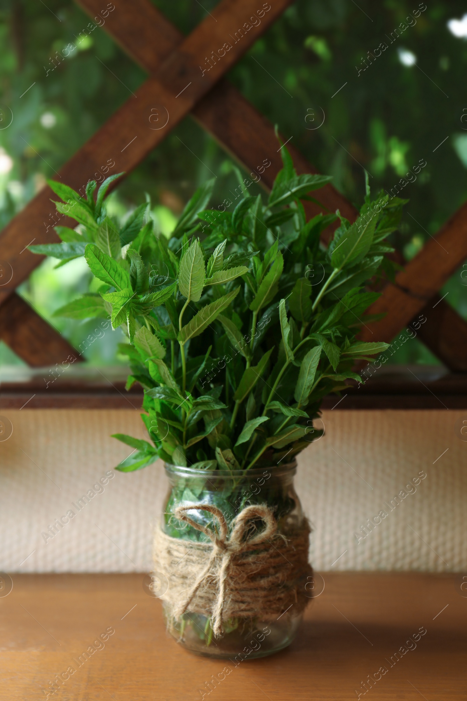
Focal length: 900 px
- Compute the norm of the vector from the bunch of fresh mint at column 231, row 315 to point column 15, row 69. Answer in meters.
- 0.325 metres
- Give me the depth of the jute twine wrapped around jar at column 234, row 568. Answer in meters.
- 0.484 metres
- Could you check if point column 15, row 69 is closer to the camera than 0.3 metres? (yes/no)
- no
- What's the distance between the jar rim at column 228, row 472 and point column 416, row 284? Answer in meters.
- 0.229 metres
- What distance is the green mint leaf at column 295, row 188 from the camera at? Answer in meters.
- 0.519 metres
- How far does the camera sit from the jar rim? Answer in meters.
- 0.489 metres
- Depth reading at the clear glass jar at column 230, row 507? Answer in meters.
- 0.492 metres
